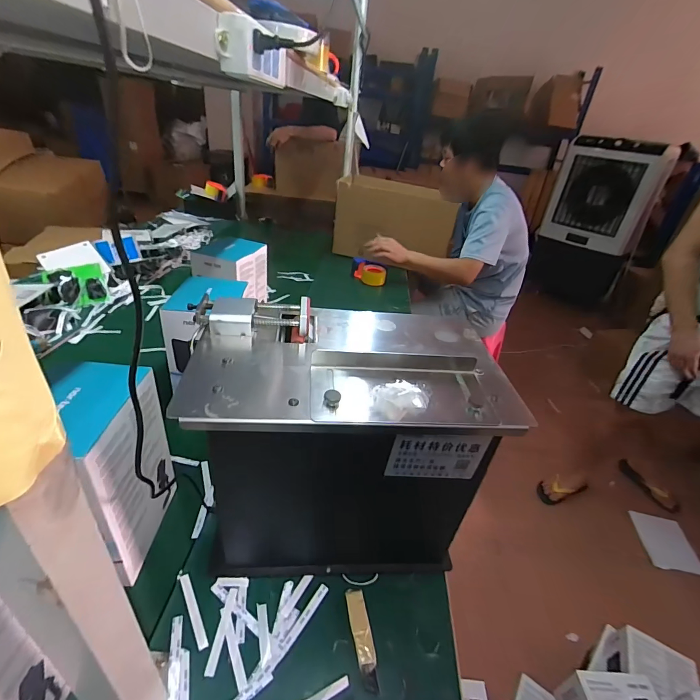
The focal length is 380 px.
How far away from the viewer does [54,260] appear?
3.672 feet

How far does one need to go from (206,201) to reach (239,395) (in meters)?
1.86

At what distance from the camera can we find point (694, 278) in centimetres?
107.2

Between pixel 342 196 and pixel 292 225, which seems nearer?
pixel 342 196

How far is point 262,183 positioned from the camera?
2.34 meters

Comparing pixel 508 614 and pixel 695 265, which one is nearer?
pixel 695 265

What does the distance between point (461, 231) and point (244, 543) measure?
147.3 cm

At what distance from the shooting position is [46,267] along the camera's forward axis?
1102mm

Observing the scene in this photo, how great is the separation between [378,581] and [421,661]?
9.6 centimetres

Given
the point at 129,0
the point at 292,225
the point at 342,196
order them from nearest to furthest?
1. the point at 129,0
2. the point at 342,196
3. the point at 292,225

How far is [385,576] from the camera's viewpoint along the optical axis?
50.9cm

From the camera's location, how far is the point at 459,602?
4.600ft

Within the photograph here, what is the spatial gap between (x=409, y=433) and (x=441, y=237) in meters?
1.29

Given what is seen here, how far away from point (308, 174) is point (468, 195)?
3.594ft

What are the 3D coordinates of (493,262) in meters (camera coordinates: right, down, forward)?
(0.525, -0.318, 1.376)

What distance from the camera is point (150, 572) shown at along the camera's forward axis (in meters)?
0.53

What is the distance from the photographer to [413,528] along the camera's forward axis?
0.54m

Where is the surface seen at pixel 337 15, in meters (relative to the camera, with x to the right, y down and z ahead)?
(-0.064, -1.772, 1.995)

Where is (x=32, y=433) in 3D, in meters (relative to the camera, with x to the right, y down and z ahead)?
(-0.140, 0.037, 0.166)

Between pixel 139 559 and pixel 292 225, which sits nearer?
pixel 139 559

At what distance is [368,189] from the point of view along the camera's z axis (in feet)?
4.83

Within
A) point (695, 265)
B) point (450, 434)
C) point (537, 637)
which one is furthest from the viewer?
point (537, 637)

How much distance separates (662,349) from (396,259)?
853mm
